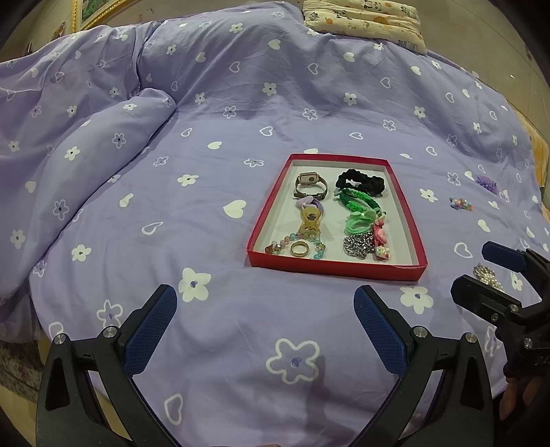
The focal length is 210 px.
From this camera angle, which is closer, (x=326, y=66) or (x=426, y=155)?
(x=426, y=155)

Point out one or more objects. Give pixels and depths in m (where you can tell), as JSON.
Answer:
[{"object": "patterned cream pillow", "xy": [367, 19]}, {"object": "black scrunchie", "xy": [361, 182], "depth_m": 0.349}, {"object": "gold ring", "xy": [300, 248]}, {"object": "coloured bead bracelet", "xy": [461, 203]}, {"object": "purple hair tie", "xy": [486, 182]}, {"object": "shallow red tray", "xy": [335, 267], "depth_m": 0.213}]

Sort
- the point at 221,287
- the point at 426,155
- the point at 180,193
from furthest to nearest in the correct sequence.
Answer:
1. the point at 426,155
2. the point at 180,193
3. the point at 221,287

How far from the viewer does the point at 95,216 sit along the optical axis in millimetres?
331

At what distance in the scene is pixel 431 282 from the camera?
7.31 inches

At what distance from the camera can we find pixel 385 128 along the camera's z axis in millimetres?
503

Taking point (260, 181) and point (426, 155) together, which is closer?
point (260, 181)

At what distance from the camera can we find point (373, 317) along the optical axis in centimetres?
8.5

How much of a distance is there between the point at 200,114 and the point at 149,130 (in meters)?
0.171

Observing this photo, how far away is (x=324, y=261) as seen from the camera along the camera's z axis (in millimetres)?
213

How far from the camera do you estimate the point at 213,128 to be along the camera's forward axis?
21.93 inches

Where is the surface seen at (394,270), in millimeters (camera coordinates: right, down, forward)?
(136, 46, 191)

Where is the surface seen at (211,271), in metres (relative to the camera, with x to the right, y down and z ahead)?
(-0.062, 0.052, 0.238)

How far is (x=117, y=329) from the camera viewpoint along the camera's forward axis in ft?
0.209

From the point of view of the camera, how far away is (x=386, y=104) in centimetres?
49.6

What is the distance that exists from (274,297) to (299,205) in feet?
0.559

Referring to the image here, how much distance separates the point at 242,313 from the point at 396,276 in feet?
0.549

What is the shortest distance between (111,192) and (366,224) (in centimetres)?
51.6
